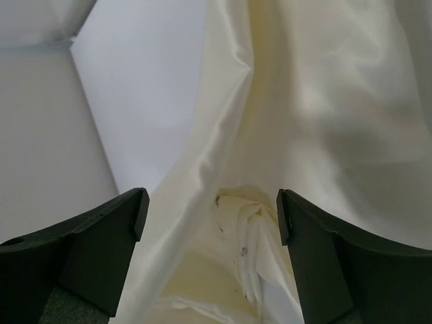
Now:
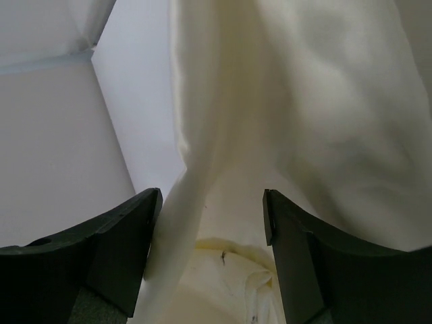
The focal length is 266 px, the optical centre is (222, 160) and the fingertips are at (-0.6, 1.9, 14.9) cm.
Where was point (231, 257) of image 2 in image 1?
[224, 198]
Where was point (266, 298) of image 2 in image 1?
[254, 223]
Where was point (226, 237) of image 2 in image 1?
[221, 186]
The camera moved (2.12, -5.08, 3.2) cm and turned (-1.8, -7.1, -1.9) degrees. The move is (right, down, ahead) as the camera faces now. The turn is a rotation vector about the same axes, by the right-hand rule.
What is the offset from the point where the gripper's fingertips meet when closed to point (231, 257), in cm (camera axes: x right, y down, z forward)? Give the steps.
Same point in image 1: (224, 198)
Lens distortion: small
Corrected for the turn = (224, 198) rotated by (1.8, 7.1, 1.9) degrees = (256, 190)
Disparity in y = 190 - 257 = -67 px
Pixels from centre = 190 - 160 = 30 px
Depth = (focal length · move down - pixels from centre · move ahead) / disparity = (266 · (-5.08) - 30 · 3.2) / (-67) = (-1351.28 - 96) / (-67) = -1447.28 / (-67) = 21.6 cm
Right of the camera = (x - centre x) · depth / focal length = (231 - 222) · 21.6 / 266 = 0.7 cm
Down from the camera = (y - centre y) · depth / focal length = (257 - 160) · 21.6 / 266 = 7.9 cm
From the fingertips = (right, down, depth) - fingertips = (0.7, 7.9, 21.6) - (-0.6, 1.9, 14.9) = (1.3, 6.0, 6.7) cm
Between the fingers? no
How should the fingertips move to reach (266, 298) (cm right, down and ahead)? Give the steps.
Same point in image 1: (254, 223)
Lens distortion: small
Corrected for the turn = (254, 223) rotated by (1.8, 7.1, 1.9) degrees = (286, 217)
Disparity in y = 217 - 298 = -81 px
Pixels from centre = 217 - 160 = 57 px
Depth = (focal length · move down - pixels from centre · move ahead) / disparity = (266 · (-5.08) - 57 · 3.2) / (-81) = (-1351.28 - 182.4) / (-81) = -1533.68 / (-81) = 18.9 cm
Right of the camera = (x - centre x) · depth / focal length = (266 - 222) · 18.9 / 266 = 3.1 cm
Down from the camera = (y - centre y) · depth / focal length = (298 - 160) · 18.9 / 266 = 9.8 cm
From the fingertips = (right, down, depth) - fingertips = (3.1, 9.8, 18.9) - (-0.6, 1.9, 14.9) = (3.7, 7.9, 4.0) cm
Between the fingers? no
